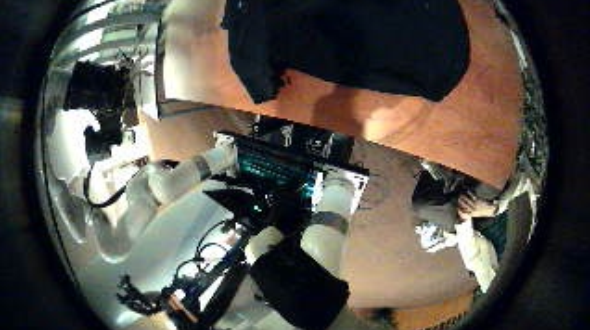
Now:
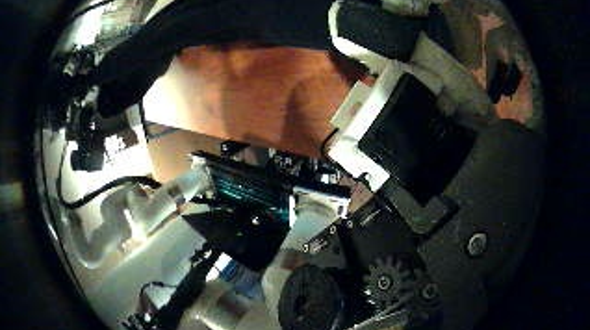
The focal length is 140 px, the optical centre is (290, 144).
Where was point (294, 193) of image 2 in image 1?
[323, 170]
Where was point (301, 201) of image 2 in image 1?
[328, 177]
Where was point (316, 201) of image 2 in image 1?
[342, 176]
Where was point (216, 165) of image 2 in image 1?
[243, 144]
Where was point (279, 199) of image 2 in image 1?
[306, 175]
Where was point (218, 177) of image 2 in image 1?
[243, 154]
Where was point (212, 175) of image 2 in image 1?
[238, 152]
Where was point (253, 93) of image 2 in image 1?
[311, 81]
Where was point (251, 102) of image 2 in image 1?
[308, 88]
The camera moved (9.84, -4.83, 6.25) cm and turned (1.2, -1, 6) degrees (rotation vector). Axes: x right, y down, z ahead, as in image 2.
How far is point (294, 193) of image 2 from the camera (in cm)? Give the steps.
Match in image 1: (323, 170)
Lens distortion: small
With the camera's turn undone = (323, 170) rotated by (-1.2, 1, -6) degrees = (328, 169)
Disparity in x = 328 - 294 = 34 px
Pixels from centre = 328 - 290 = 38 px
Depth = (focal length * move right - pixels from centre * move ahead) / disparity = (140 * 9.84 - 38 * 6.25) / 34 = (1377.6 - 237.5) / 34 = 1140.1 / 34 = 33.5 cm
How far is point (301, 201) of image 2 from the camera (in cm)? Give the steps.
Match in image 1: (328, 177)
Lens distortion: small
With the camera's turn undone = (328, 177) rotated by (-1.2, 1, -6) degrees = (334, 176)
Disparity in x = 334 - 301 = 33 px
Pixels from centre = 334 - 290 = 44 px
Depth = (focal length * move right - pixels from centre * move ahead) / disparity = (140 * 9.84 - 44 * 6.25) / 33 = (1377.6 - 275) / 33 = 1102.6 / 33 = 33.4 cm
